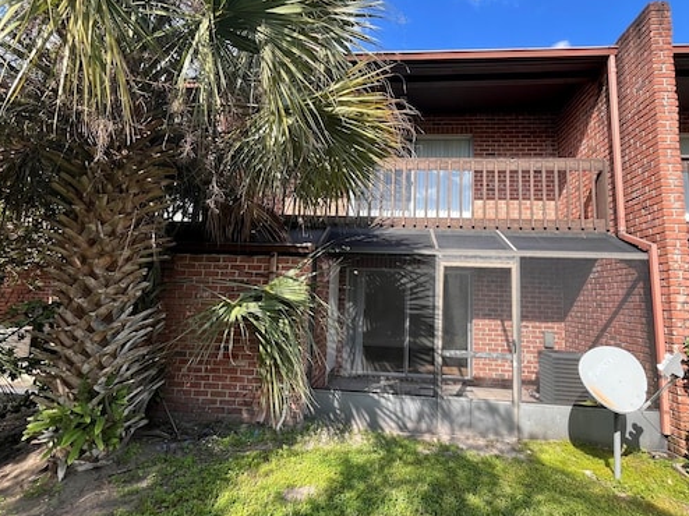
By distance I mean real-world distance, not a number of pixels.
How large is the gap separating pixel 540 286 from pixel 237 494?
6878mm

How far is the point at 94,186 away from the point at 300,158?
7.40 ft

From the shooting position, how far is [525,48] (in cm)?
679

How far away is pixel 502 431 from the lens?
18.8ft

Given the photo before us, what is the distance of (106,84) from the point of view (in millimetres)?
2986

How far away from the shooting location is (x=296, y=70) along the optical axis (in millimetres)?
3541

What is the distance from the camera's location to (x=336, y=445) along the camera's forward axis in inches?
209

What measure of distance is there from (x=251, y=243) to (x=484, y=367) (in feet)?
17.0

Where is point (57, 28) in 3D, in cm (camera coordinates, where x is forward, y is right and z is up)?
(314, -222, 179)

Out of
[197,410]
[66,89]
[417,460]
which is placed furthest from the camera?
[197,410]

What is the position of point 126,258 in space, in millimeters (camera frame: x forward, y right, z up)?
(4575, -2459, -3)

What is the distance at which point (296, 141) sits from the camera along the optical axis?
435 cm

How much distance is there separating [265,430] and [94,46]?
490 cm

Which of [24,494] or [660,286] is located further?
[660,286]

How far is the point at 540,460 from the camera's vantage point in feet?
16.2

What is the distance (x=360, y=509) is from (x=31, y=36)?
5230 millimetres

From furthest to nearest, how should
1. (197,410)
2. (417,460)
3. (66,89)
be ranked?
(197,410)
(417,460)
(66,89)

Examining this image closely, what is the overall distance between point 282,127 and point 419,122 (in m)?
6.40

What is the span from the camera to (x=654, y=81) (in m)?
5.63

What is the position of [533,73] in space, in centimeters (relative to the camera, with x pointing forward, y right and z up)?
(729, 363, 354)

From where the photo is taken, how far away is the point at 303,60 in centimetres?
366

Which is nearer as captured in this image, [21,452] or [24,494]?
[24,494]

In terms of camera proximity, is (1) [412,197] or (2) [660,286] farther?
(1) [412,197]
